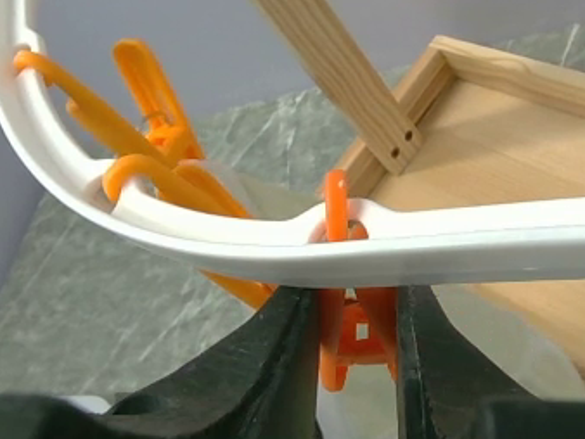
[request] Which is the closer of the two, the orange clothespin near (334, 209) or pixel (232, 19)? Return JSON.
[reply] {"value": "orange clothespin near (334, 209)"}
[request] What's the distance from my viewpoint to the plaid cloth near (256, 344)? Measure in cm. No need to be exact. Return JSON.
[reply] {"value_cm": null}
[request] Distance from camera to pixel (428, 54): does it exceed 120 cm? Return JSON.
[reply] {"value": false}
